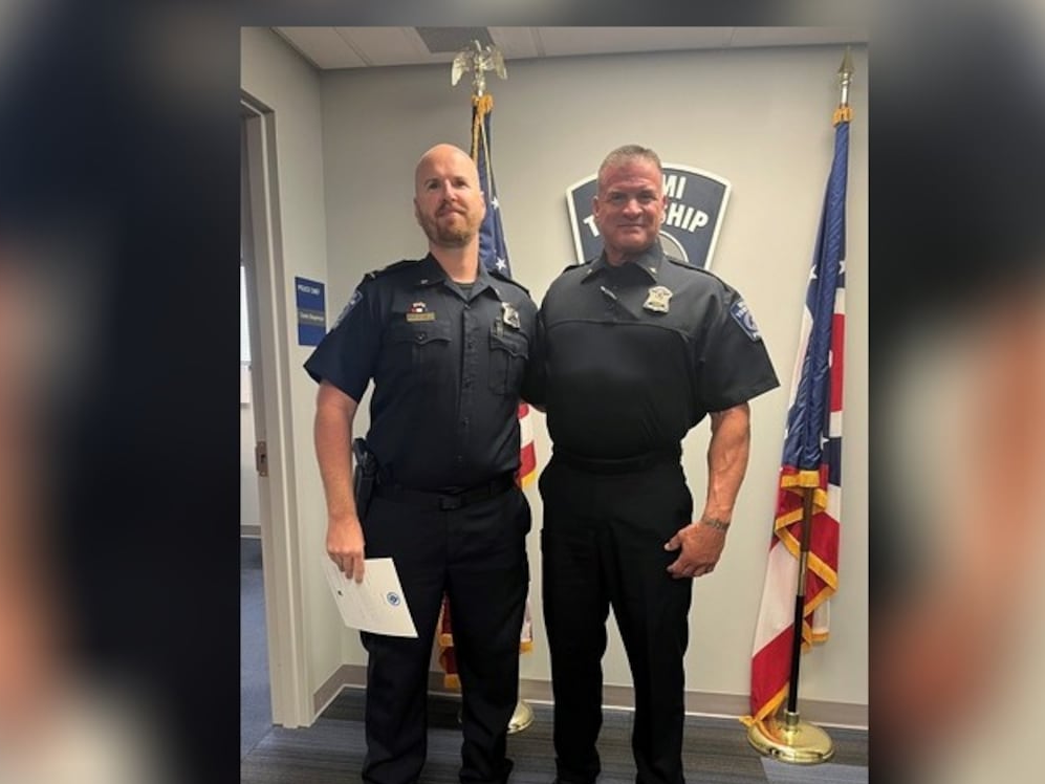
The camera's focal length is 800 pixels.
Order the flag pole at pixel (788,721) and the bald man in police uniform at pixel (436,492) by distance to the camera: which is closest?

The bald man in police uniform.

dist the bald man in police uniform at pixel (436,492) to the black uniform trousers at pixel (643,603)?

2.0 feet.

Could a parallel gripper set to 0.2 feet close around the flag pole at pixel (788,721)? Answer yes or no.

Yes.

